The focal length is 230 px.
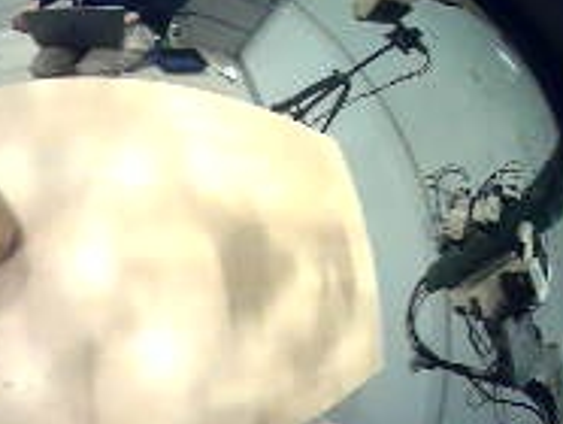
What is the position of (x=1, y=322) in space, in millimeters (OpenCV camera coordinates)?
(-318, 100, 103)

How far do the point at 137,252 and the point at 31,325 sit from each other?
179 millimetres

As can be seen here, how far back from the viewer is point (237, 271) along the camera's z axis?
0.377 m

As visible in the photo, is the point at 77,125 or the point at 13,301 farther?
the point at 77,125

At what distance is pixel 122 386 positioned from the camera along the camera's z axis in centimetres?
17.7

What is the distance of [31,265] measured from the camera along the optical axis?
0.161m

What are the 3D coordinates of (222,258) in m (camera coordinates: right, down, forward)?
(-0.095, 0.075, 0.366)

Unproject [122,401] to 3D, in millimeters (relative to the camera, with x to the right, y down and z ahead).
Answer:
(-188, 237, 167)

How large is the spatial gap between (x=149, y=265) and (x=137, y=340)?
11.2 centimetres

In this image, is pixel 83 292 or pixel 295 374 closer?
pixel 83 292

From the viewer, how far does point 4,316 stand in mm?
109

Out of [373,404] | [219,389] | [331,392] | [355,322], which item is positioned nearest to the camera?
[219,389]

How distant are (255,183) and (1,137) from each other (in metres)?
0.473

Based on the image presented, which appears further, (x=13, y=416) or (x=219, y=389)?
(x=219, y=389)

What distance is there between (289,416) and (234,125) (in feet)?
2.068

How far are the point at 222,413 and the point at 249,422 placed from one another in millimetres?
66

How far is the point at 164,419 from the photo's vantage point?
194 millimetres

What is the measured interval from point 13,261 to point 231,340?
0.350 metres

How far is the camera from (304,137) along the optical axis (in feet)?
2.351

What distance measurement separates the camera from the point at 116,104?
348 mm

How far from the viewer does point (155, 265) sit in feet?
0.925

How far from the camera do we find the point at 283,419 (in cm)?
33.2

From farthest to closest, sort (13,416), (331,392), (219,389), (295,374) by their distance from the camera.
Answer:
(331,392), (295,374), (219,389), (13,416)
